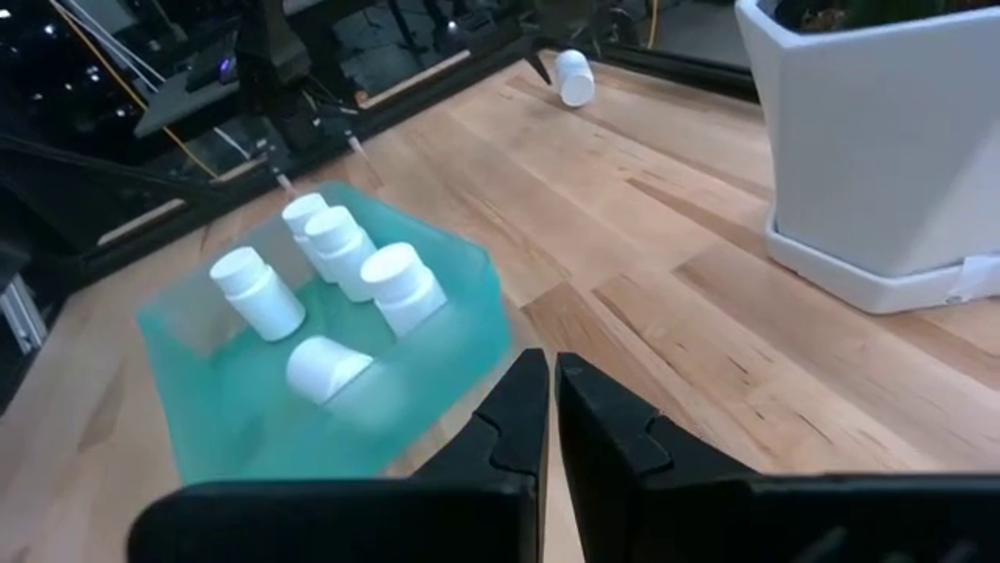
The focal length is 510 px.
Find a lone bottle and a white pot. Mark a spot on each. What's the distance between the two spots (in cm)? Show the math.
Lone bottle: at (572, 77), depth ~ 53.9 cm
White pot: at (867, 149), depth ~ 20.1 cm
Offset across the image ~ 18.4 cm
Depth offset = 53.9 - 20.1 = 33.8 cm
Distance = sqrt(offset across the image**2 + depth offset**2) = sqrt(18.4**2 + 33.8**2) = 38.5 cm
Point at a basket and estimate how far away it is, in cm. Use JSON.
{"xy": [469, 297], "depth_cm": 26.5}
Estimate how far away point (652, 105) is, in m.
0.496
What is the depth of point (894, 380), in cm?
22.0
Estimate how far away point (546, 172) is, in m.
0.464
